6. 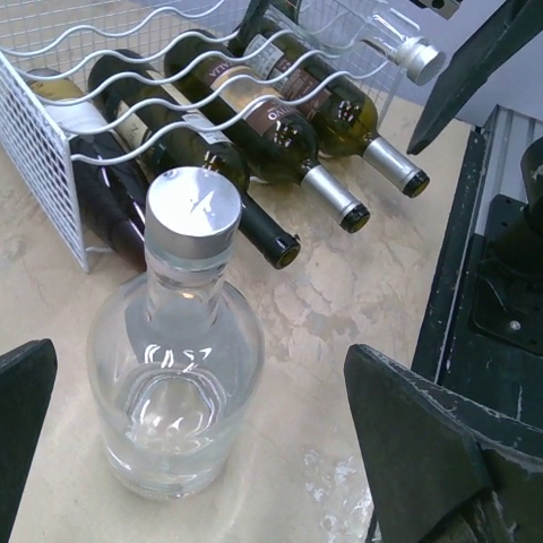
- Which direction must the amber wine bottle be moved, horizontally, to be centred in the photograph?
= right
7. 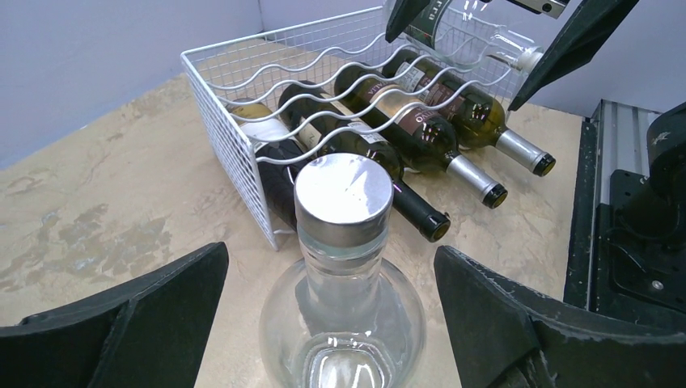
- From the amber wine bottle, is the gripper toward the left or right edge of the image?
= left
